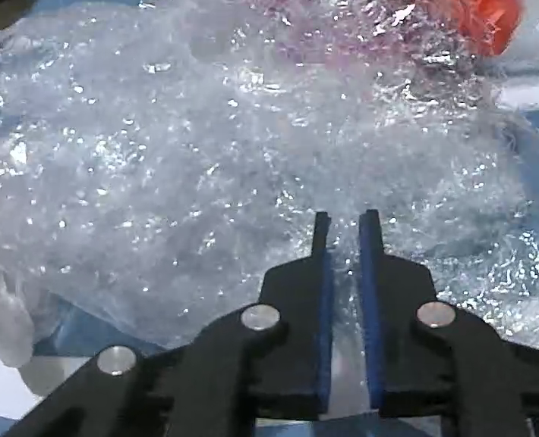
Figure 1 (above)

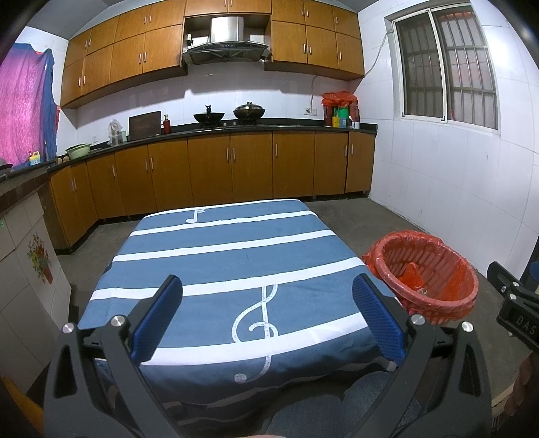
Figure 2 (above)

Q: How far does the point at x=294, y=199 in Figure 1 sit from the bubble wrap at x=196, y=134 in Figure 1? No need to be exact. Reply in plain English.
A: The bubble wrap at x=196, y=134 in Figure 1 and the point at x=294, y=199 in Figure 1 are 4cm apart.
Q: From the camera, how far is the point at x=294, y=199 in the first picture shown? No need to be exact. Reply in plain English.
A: In camera coordinates, the point at x=294, y=199 in the first picture shown has a depth of 14cm.
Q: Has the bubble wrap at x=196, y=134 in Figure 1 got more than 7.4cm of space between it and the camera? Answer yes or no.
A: Yes.
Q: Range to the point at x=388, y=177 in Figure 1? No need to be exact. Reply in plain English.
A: The scene depth at the point at x=388, y=177 in Figure 1 is 13cm.
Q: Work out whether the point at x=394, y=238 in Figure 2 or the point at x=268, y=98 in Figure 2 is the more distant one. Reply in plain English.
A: Ranking the point at x=394, y=238 in Figure 2 and the point at x=268, y=98 in Figure 2 by depth, the farther comes out as the point at x=268, y=98 in Figure 2.
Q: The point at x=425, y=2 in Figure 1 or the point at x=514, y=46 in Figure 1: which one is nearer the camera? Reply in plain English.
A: Out of the point at x=425, y=2 in Figure 1 and the point at x=514, y=46 in Figure 1, closest to the camera is the point at x=425, y=2 in Figure 1.
